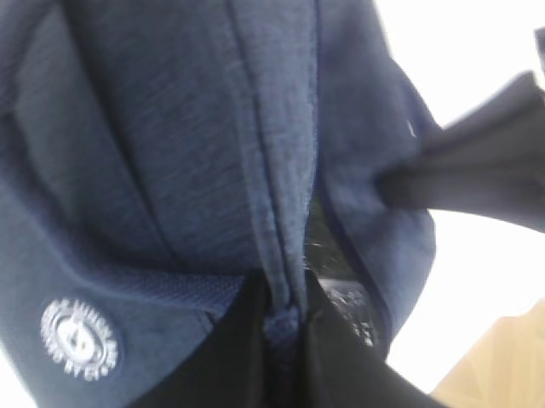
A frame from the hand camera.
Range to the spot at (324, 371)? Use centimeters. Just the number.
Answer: 7.1
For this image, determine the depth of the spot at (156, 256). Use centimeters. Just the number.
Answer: 13.7
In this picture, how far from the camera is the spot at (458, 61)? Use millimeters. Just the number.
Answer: 340
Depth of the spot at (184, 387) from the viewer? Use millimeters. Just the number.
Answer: 66
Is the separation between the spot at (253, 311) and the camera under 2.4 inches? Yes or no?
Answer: No
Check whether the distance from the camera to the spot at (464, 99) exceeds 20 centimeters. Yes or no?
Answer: Yes
